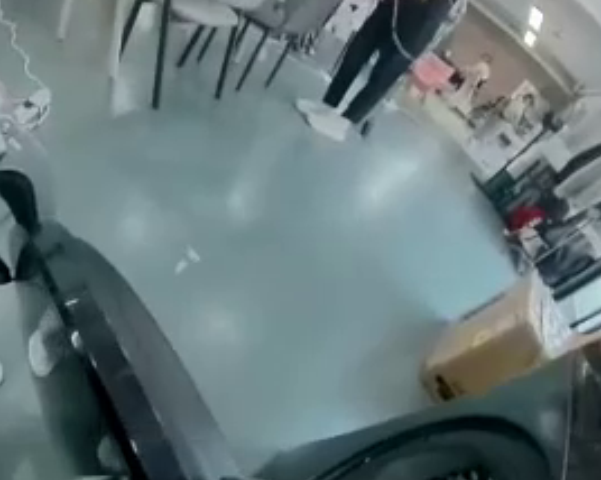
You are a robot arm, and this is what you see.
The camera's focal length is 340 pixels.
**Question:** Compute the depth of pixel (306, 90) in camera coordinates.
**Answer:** About 2.55 metres from the camera.

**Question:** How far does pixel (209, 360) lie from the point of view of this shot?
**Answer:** Close to 0.90 metres.

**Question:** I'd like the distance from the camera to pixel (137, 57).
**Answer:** 1.68 metres from the camera.

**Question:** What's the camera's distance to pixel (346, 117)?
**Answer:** Approximately 2.19 metres.

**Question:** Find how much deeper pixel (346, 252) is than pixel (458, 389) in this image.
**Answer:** It's 0.28 metres deeper.

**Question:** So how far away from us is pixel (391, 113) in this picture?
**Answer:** 3.49 metres, roughly.

